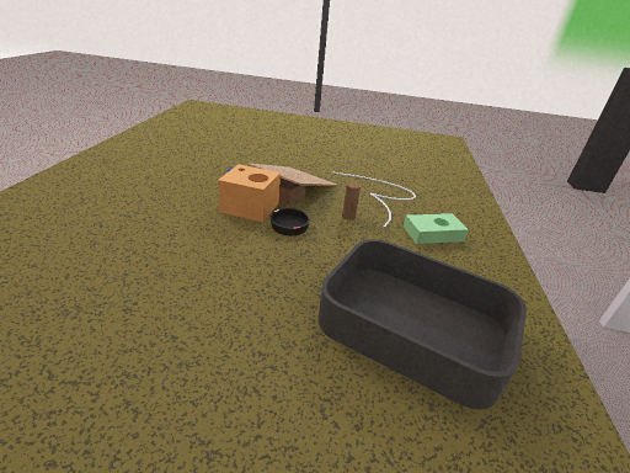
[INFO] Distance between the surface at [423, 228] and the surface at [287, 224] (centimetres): 24.0
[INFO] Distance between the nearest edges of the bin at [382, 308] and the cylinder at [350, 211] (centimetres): 14.6
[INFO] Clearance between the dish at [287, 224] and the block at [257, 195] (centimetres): 1.3
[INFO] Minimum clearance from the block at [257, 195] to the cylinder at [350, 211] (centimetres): 12.7
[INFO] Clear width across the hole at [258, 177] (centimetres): 3.8
